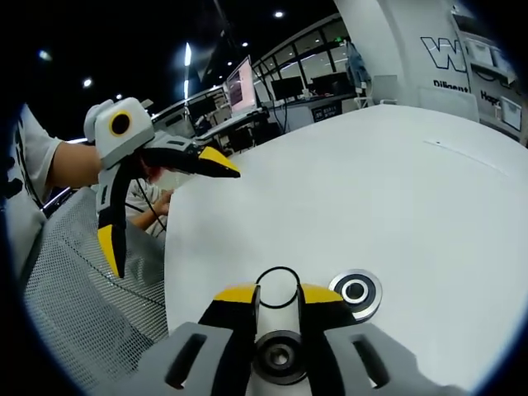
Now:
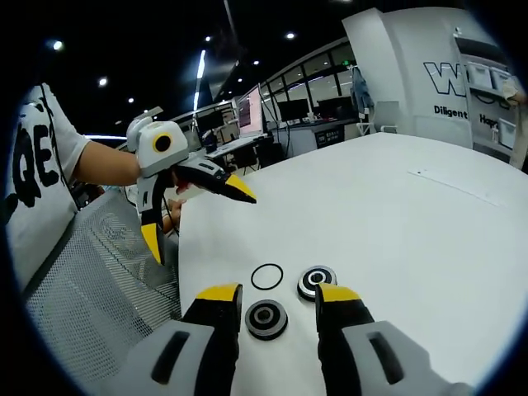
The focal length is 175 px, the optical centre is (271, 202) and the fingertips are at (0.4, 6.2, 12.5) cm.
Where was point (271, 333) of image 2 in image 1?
[289, 381]
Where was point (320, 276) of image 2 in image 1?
[359, 286]
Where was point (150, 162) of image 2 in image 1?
[109, 150]
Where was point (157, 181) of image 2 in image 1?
[120, 171]
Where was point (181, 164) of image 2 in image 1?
[148, 146]
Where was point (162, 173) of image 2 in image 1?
[125, 161]
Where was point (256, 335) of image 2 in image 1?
[270, 381]
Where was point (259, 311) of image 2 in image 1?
[273, 350]
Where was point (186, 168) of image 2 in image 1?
[153, 150]
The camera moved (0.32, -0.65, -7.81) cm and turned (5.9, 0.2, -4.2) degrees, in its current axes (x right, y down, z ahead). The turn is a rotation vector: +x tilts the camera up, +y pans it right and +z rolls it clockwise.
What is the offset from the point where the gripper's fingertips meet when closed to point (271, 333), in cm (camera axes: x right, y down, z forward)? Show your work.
In image 1: (289, 381)
Lens distortion: too large to triangulate
Depth by eye ≈ 13.0 cm
Right of the camera ≈ 0.0 cm
Down from the camera ≈ 12.3 cm
Offset = (right, down, depth) − fingertips = (0.0, 12.3, 13.0) − (0.4, 6.2, 12.5) = (-0.4, 6.1, 0.5) cm
If I closed now, would that point be between the fingertips? no
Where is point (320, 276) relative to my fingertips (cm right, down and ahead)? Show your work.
In image 1: (359, 286)
Lens distortion: too large to triangulate
Depth by eye ≈ 17.3 cm
Right of the camera ≈ 5.3 cm
Down from the camera ≈ 8.1 cm
Offset = (right, down, depth) − fingertips = (5.3, 8.1, 17.3) − (0.4, 6.2, 12.5) = (4.9, 1.9, 4.8) cm
If I closed now, would that point be between the fingertips? no
